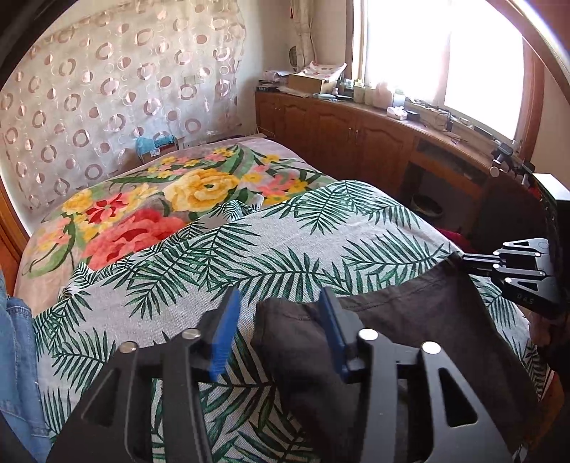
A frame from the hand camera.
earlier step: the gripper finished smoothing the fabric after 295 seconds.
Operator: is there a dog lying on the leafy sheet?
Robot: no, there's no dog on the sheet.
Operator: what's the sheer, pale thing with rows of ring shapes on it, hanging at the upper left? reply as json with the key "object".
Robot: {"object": "curtain"}
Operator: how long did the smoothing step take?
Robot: 295 seconds
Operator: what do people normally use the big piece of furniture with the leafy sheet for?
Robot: it's normally used for sleeping or lying down.
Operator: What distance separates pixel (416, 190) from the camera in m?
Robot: 1.226 m
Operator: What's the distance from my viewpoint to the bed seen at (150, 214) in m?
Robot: 0.659 m
